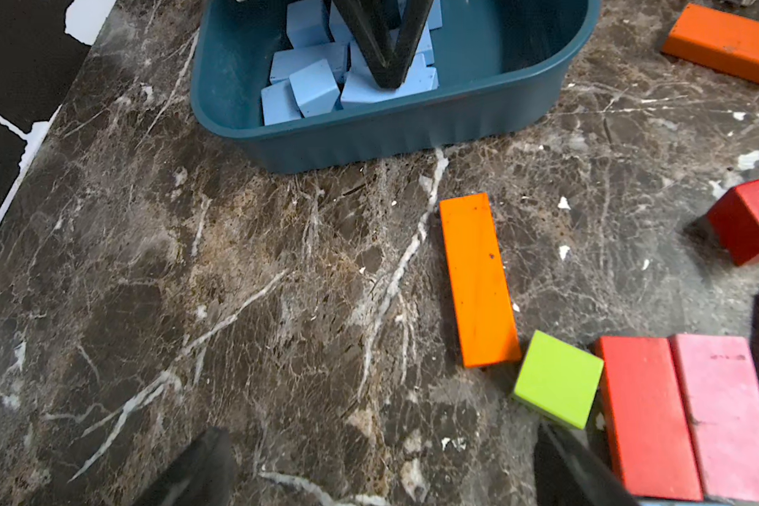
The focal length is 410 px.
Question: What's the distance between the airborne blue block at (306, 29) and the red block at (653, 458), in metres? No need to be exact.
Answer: It's about 0.32 m.

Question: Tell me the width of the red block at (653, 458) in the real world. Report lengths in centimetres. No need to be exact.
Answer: Something like 3 cm.

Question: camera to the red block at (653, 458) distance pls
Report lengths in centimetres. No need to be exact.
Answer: That's 17 cm.

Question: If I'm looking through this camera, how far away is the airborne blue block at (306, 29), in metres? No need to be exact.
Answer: The depth is 0.32 m.

